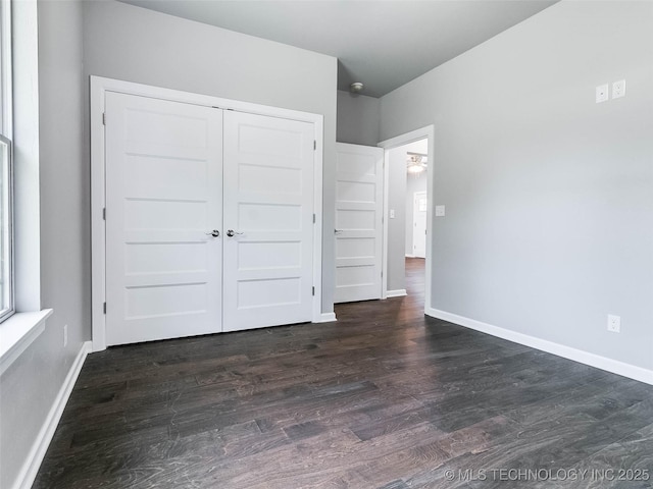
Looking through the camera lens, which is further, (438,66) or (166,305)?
(438,66)

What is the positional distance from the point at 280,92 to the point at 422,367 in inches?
109

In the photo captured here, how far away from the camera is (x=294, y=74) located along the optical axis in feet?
11.3

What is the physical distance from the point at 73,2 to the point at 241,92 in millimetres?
1283

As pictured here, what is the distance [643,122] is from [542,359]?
179 centimetres

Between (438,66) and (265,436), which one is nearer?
(265,436)

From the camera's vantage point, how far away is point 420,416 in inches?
71.6

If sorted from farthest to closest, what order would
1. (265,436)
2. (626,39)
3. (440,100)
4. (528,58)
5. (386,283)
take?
(386,283) > (440,100) > (528,58) > (626,39) > (265,436)

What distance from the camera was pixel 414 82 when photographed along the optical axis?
416 centimetres

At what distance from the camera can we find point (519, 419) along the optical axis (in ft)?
5.92

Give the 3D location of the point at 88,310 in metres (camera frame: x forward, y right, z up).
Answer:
(2.71, -1.86, -0.52)

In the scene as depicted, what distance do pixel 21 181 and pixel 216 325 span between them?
207 cm

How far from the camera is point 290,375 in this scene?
233 cm

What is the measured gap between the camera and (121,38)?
109 inches

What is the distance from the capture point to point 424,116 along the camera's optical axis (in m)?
4.04

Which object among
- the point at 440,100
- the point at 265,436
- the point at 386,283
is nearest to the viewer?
the point at 265,436

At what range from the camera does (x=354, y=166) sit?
4570 millimetres

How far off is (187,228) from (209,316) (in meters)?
0.82

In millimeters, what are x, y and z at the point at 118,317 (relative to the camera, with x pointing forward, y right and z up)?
(2838, -1705, -599)

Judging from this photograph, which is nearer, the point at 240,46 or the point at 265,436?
the point at 265,436

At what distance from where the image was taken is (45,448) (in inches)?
58.1

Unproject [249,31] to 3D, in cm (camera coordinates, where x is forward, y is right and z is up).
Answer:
(314, -70, 194)

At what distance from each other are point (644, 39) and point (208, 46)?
3.26m
